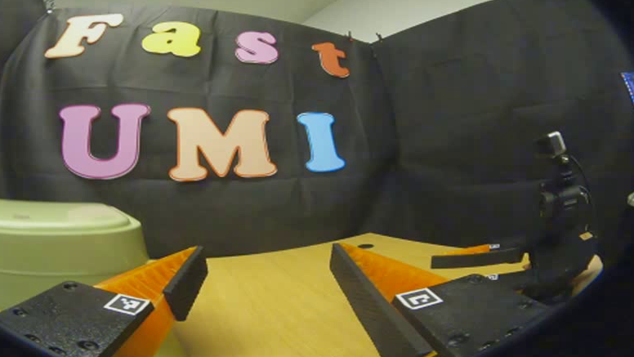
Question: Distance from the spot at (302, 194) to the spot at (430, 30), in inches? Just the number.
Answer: 35.2

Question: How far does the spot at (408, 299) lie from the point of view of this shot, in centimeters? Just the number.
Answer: 8.2

